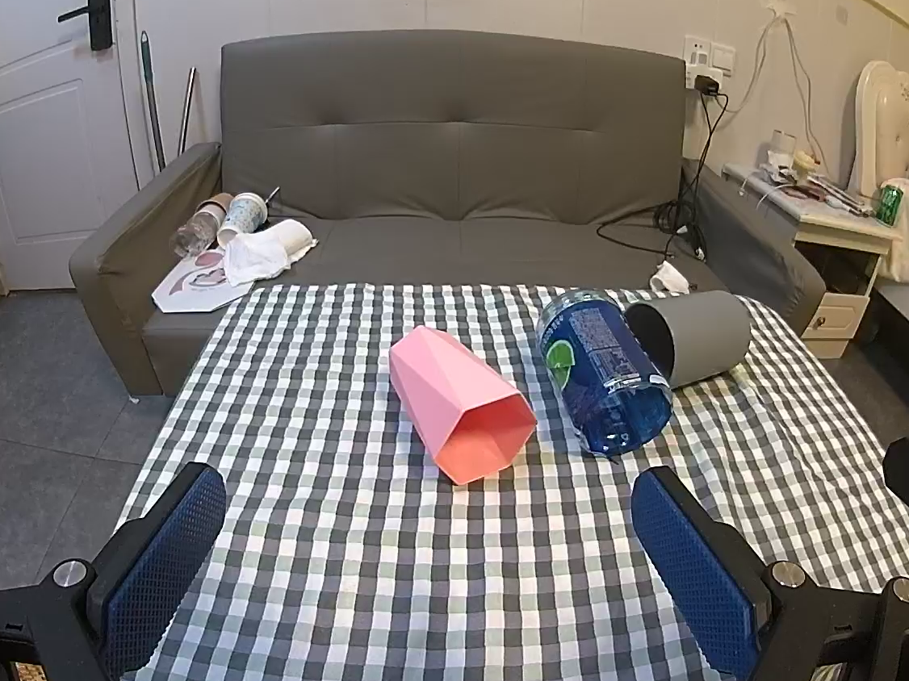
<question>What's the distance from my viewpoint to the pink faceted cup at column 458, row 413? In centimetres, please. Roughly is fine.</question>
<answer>26 centimetres</answer>
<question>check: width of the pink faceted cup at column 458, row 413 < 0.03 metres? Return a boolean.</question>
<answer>False</answer>
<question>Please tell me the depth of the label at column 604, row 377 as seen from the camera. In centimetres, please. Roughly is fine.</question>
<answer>28 centimetres</answer>
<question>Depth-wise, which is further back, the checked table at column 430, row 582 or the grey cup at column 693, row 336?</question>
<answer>The grey cup</answer>
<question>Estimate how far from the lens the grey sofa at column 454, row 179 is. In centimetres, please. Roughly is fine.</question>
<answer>113 centimetres</answer>
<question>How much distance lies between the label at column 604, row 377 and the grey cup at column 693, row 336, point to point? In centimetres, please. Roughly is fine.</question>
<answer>10 centimetres</answer>
